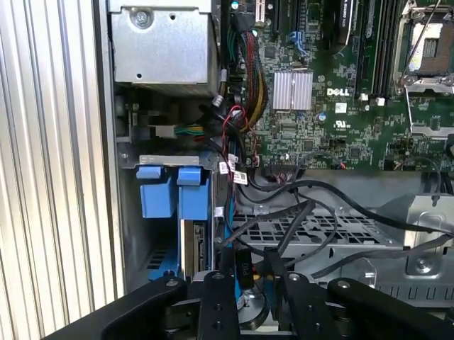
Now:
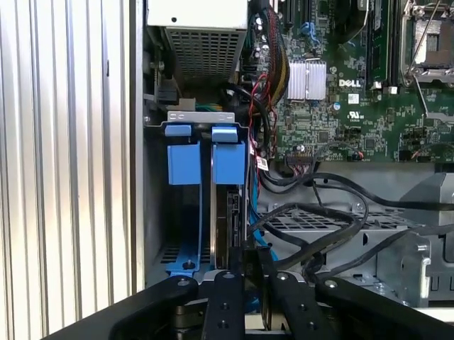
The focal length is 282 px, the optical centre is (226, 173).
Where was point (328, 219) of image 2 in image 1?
[304, 226]
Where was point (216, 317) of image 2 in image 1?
on the gripper
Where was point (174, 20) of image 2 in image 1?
[139, 76]
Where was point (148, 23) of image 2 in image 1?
[116, 80]
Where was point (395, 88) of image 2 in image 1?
[383, 99]
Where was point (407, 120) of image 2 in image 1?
[395, 129]
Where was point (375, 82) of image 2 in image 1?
[362, 94]
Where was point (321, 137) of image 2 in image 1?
[306, 146]
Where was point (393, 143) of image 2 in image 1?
[379, 152]
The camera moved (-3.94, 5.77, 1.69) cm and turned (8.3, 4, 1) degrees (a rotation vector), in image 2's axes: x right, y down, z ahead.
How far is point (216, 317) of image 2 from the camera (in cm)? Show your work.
In image 1: it moves with the camera, so can't triangulate
Estimated depth: about 8.1 cm
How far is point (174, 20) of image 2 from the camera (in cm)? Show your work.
In image 1: (139, 76)
Lens distortion: small
Corrected for the turn = (139, 76) rotated by (-8.3, -4, -1) degrees = (119, 120)
Parallax in y = 120 - 20 = 100 px
Pixels from centre = 120 - 173 = -53 px
Depth = (focal length * move down - pixels from centre * move ahead) / parallax = (282 * 5.77 - (-53) * 1.69) / 100 = (1627.14 - (-89.57)) / 100 = 1716.71 / 100 = 17.2 cm
